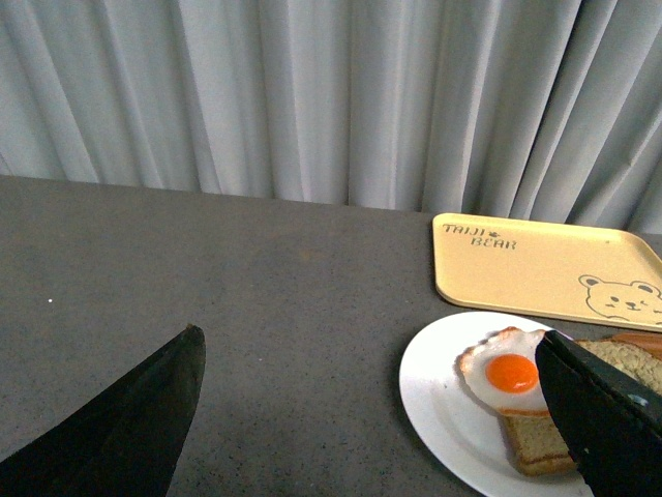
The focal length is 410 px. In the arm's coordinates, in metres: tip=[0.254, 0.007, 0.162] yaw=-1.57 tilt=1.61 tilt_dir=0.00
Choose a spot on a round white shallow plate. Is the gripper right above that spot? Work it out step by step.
Round white shallow plate: pixel (434, 384)
Going straight down, the gripper lands: below the image
Offset right in the image: about 0.094 m
Offset up in the image: about 0.198 m
Image right, in the arm's axes = (cos(yaw), sin(yaw)) = (cos(-1.57), sin(-1.57)) = (0.001, -1.000)
Image up, in the arm's axes = (-sin(yaw), cos(yaw)) = (1.000, 0.001)
Move = offset right * image right + offset up * image up = 0.094 * (0.001, -1.000) + 0.198 * (1.000, 0.001) = (0.198, -0.094) m
New position = tip + move = (0.254, 0.007) + (0.198, -0.094) = (0.452, -0.087) m
Length of the move = sqrt(0.198^2 + (-0.094)^2) = 0.219 m
Lined up (within 0.02 m)? 0.219 >= 0.02, so no
